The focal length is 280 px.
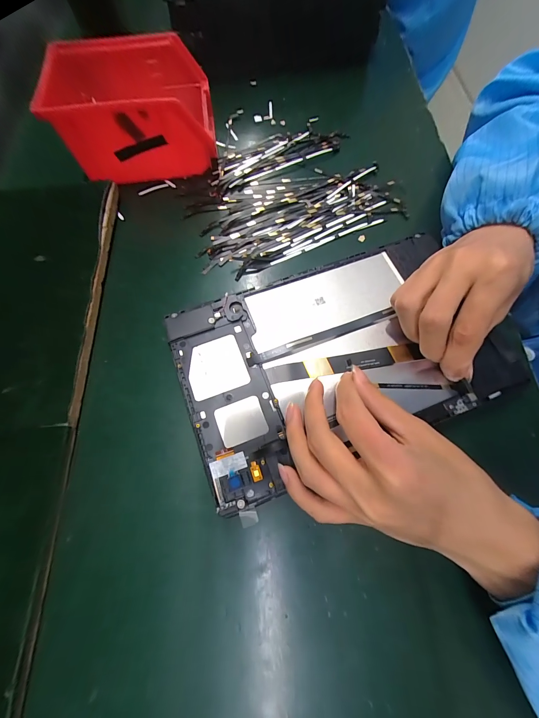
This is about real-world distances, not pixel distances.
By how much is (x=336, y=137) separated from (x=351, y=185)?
0.249ft

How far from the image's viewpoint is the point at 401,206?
0.922ft

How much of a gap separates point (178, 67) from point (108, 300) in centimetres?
25.6

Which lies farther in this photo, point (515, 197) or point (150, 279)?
point (150, 279)

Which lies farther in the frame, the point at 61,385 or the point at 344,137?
the point at 344,137

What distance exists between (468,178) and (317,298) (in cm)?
14.9

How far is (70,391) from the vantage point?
0.671 ft

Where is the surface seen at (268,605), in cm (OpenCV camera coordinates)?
(-0.1, 14.9, 16.8)

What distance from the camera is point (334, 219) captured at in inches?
10.70

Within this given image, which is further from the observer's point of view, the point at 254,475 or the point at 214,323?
the point at 214,323

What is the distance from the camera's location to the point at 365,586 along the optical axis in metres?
0.171

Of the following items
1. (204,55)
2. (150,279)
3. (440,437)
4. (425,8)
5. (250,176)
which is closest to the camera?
(440,437)

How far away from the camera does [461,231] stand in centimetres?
22.3

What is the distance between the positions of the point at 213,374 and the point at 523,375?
0.228m

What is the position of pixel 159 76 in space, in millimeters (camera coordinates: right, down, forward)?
(-112, -288, 285)

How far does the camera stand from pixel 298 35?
31.7 cm

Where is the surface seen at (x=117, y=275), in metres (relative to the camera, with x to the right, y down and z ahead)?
(-0.139, -0.076, 0.255)

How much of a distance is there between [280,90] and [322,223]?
25.1 cm

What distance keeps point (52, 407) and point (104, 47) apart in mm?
337

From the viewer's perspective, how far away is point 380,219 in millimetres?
272

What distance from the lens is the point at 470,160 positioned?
0.738 ft

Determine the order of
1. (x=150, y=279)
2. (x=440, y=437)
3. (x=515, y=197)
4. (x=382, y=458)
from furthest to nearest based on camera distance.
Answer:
1. (x=150, y=279)
2. (x=515, y=197)
3. (x=440, y=437)
4. (x=382, y=458)

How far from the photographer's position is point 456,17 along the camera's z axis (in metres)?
0.543
